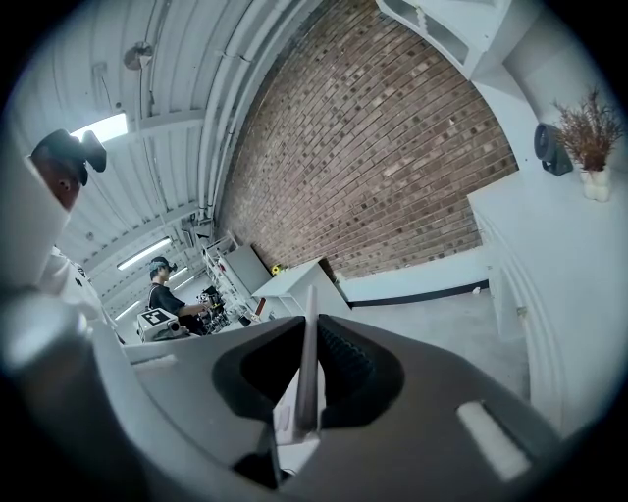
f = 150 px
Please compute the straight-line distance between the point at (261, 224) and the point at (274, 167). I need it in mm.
~909 mm.
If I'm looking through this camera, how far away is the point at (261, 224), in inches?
~83.4 in.
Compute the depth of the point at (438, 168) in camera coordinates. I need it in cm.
~69.3 cm.
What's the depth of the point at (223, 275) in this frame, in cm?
~263.7 cm.
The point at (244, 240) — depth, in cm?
~276.6 cm.
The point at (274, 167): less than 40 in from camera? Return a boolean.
False
